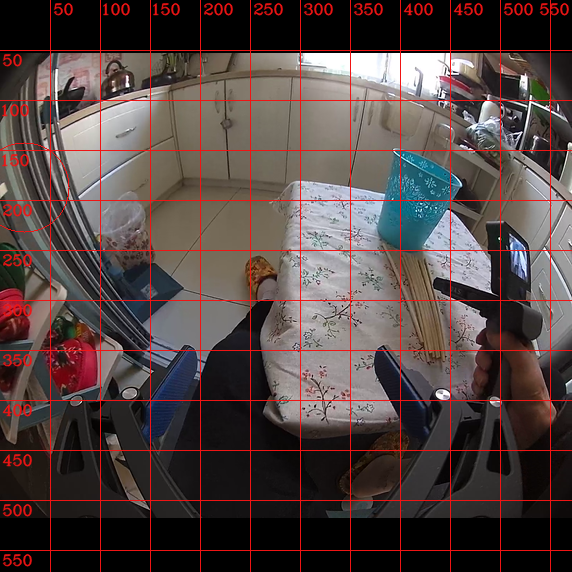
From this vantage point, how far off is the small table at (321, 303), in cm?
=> Close to 26.9 centimeters.
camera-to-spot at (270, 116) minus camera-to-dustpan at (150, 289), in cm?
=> 13.4 centimeters, approximately.
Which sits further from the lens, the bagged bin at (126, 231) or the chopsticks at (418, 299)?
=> Looks like the bagged bin.
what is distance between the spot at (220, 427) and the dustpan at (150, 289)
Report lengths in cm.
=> Just about 76.5 centimeters.
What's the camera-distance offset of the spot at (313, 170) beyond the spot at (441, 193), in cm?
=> Something like 86.7 centimeters.
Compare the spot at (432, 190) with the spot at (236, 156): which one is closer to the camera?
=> The spot at (432, 190) sits closer.
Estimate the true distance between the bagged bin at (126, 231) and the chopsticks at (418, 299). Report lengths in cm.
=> I get 92.3 centimeters.
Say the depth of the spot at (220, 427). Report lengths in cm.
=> I'd say 19.0 centimeters.
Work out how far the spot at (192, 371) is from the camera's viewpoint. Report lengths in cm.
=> The depth is 10.1 centimeters.
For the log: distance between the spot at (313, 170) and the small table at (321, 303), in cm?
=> Estimated: 108.7 centimeters.
